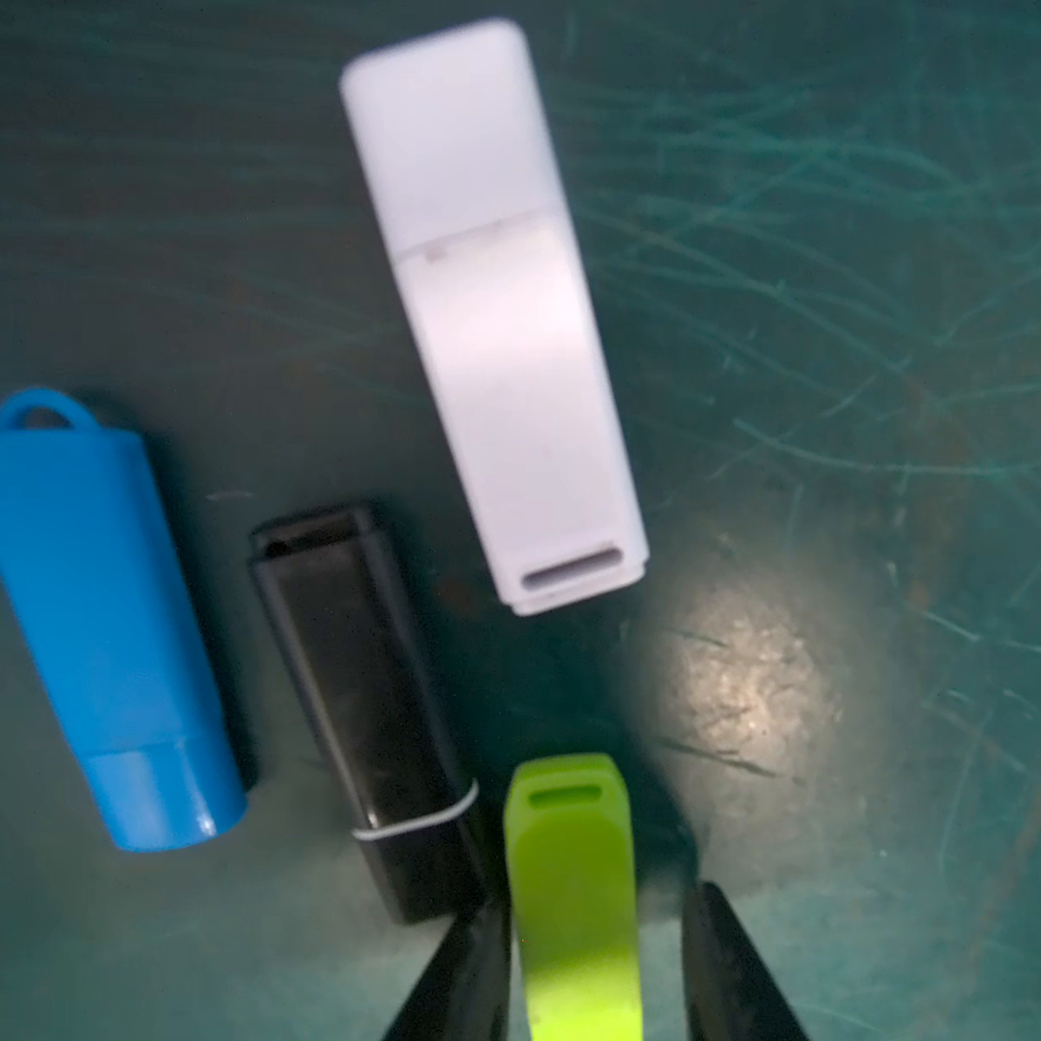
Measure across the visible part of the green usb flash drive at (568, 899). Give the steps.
True size ≈ 1.7 cm
Edge pixels: (513, 903), (634, 895)
Apparent size = √((634 - 513)² + (903 - 895)²) = 121 px
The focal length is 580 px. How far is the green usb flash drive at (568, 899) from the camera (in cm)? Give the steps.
Depth = focal length · true size / apparent size = 580 · 1.7 / 121 = 8.1 cm
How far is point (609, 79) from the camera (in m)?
0.067
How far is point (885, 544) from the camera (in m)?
0.082
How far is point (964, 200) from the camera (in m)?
0.071
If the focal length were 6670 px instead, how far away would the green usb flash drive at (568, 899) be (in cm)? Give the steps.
Depth = focal length · true size / apparent size = 6670 · 1.7 / 121 = 93.7 cm
